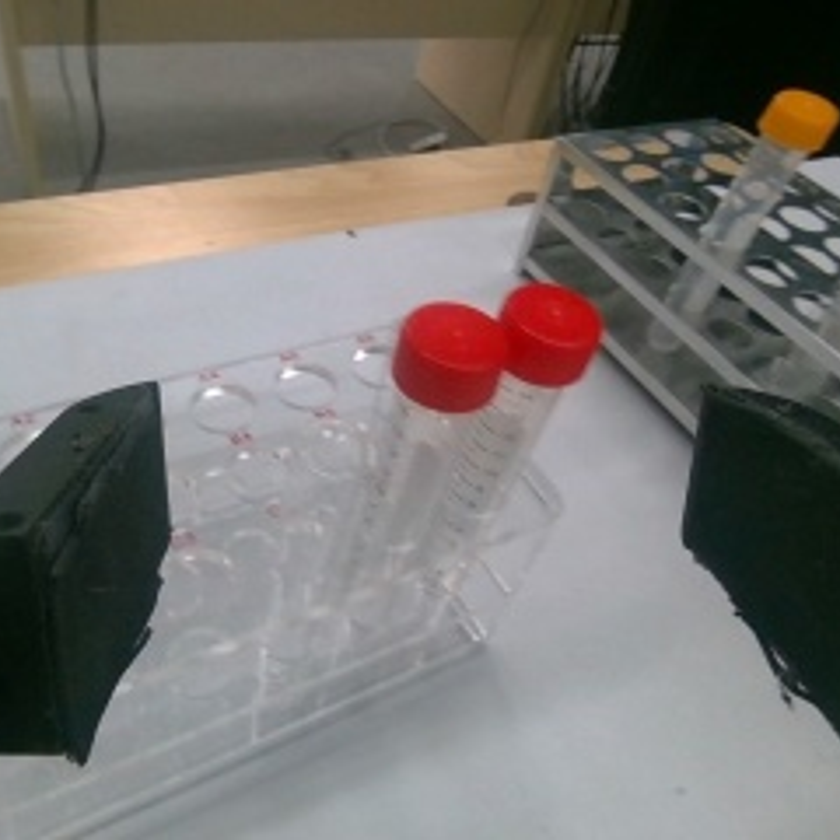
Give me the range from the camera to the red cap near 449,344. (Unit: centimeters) Approximately 14 cm
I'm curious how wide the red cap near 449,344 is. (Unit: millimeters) Approximately 18 mm
